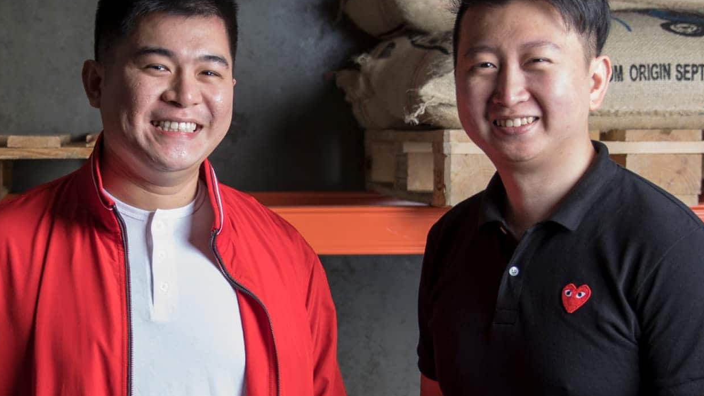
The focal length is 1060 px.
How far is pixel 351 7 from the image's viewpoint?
4.10 metres

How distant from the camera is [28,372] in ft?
6.22

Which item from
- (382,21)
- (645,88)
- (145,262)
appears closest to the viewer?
(145,262)

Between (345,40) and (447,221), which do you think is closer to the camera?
(447,221)

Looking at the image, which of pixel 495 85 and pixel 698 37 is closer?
pixel 495 85

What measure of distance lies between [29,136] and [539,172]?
5.80 ft

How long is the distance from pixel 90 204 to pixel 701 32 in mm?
2076

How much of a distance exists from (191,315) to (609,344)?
75 centimetres

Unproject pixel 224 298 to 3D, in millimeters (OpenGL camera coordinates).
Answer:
(-236, -186, -1970)

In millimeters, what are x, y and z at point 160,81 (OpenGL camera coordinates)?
(-350, 212, -1965)

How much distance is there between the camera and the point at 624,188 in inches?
69.7

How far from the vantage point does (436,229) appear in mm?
2134

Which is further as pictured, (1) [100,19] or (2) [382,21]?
(2) [382,21]

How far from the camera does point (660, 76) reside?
3158 mm

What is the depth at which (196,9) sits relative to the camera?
6.59 feet

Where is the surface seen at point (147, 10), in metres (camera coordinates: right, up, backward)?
(-0.38, 0.35, -2.00)

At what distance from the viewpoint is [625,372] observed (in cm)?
167

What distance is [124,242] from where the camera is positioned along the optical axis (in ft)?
6.42

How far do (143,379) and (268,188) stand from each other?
7.87 feet

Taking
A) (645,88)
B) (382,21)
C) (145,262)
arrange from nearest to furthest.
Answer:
1. (145,262)
2. (645,88)
3. (382,21)

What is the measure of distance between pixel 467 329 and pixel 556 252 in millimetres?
216

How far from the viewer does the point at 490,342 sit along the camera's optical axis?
1797mm

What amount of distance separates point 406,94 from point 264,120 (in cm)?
112
